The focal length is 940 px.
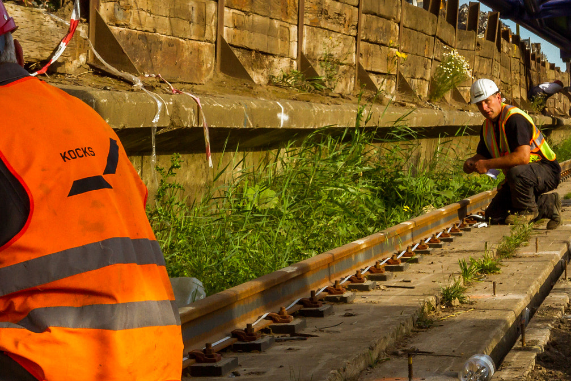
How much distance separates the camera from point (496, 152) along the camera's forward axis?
9.75 meters

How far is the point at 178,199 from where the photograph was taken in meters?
6.66

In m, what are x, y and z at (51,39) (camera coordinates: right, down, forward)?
(-1.53, -0.98, 5.99)

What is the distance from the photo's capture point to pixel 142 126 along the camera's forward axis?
5.81 metres

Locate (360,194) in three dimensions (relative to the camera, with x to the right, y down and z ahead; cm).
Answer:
(65, 3, 844)

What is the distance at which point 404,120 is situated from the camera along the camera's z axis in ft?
36.7

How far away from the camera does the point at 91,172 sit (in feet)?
8.02

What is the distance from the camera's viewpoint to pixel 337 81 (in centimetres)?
1106

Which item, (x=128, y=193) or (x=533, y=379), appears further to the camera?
(x=533, y=379)

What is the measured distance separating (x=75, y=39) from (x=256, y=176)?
2301mm

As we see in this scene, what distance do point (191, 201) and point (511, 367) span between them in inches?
125

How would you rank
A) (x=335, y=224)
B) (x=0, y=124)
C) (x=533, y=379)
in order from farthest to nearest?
1. (x=335, y=224)
2. (x=533, y=379)
3. (x=0, y=124)

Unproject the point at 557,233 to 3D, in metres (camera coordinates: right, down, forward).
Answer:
(2.46, 0.38, 9.04)

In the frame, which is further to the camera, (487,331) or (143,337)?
(487,331)

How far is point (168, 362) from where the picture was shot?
8.68 ft

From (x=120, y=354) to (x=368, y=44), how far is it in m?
10.3

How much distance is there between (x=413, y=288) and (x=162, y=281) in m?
3.62

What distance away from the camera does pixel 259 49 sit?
903 centimetres

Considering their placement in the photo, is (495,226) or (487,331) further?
(495,226)

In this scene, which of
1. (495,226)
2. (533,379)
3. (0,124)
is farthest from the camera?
(495,226)

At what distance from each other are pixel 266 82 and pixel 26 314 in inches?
274

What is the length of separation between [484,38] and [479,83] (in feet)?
40.7

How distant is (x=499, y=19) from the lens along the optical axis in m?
23.5
